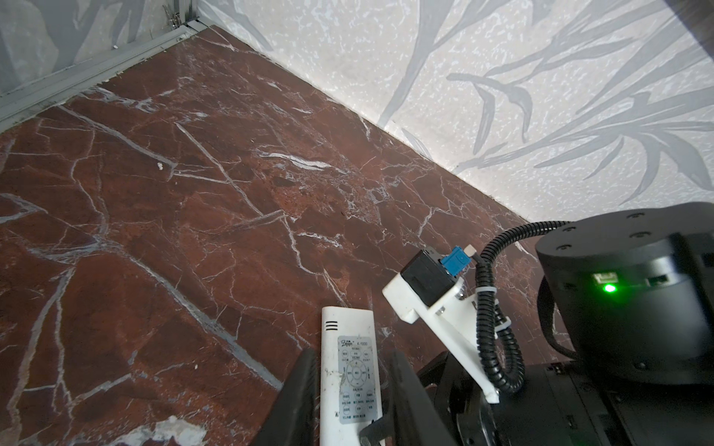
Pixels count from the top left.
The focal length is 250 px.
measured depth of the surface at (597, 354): 122 mm.
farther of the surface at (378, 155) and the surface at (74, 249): The surface at (378, 155).
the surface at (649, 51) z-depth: 392 mm.
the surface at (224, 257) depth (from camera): 234 mm.
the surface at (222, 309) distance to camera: 212 mm.
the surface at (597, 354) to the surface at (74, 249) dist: 338 mm.
